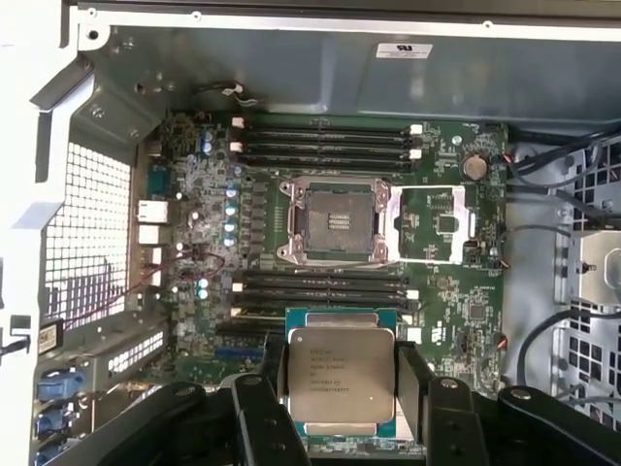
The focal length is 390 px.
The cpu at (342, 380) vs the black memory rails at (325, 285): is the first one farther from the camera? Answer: no
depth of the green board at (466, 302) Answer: ~32.9 cm
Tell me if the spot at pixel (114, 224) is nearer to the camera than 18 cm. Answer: no
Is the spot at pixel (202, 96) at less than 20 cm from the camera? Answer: no
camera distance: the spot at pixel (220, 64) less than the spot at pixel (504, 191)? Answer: yes
